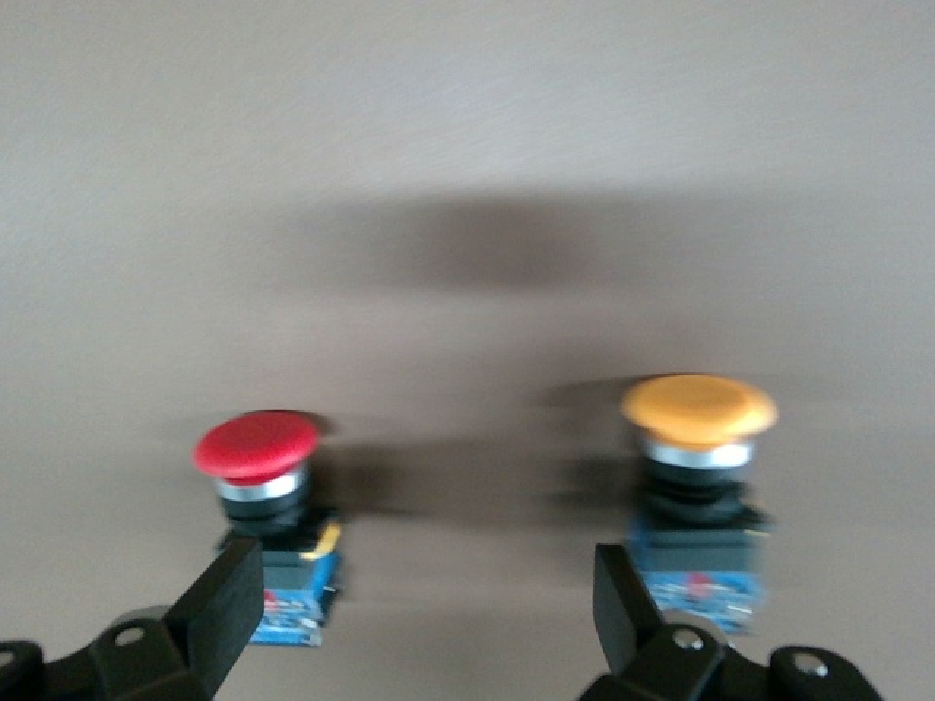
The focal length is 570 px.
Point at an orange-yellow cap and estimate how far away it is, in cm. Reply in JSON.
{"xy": [693, 412], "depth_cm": 16.3}
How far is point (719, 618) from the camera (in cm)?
18.1
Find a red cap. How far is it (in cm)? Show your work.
Pixel: (257, 446)
Endpoints: (200, 471), (312, 424)
Size in pixels = √((312 − 200)² + (471 − 424)²) = 121 px
Actual size ≈ 3.7 cm
Distance = focal length × actual size / size in pixels = 570 × 3.7 / 121 = 17.4 cm
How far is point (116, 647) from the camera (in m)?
0.10
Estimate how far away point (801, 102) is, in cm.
16.3
